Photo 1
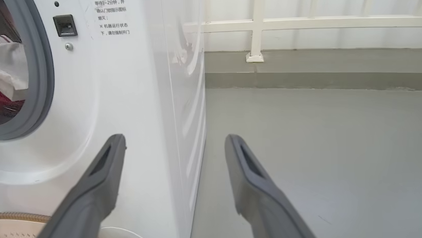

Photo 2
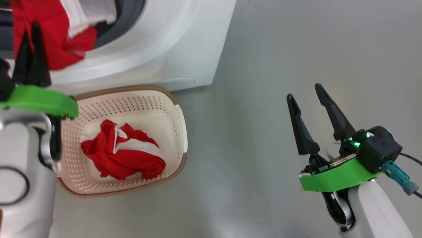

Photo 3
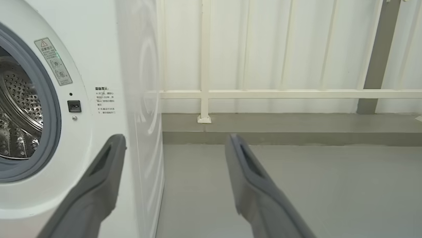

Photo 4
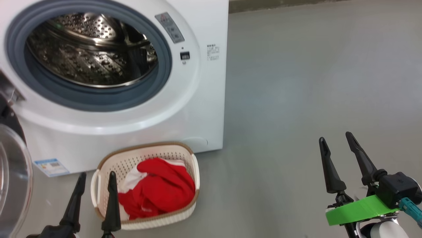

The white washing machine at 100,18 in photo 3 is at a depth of thirty-six centimetres.
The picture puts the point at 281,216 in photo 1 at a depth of seven centimetres.
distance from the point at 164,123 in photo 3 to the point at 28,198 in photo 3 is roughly ninety-two centimetres
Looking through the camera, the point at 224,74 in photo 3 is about one hundred forty-four centimetres away.
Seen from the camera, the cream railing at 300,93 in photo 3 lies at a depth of one hundred forty-three centimetres.
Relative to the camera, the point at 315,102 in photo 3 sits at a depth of one hundred fifty-nine centimetres.
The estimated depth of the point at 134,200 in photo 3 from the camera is forty-eight centimetres.
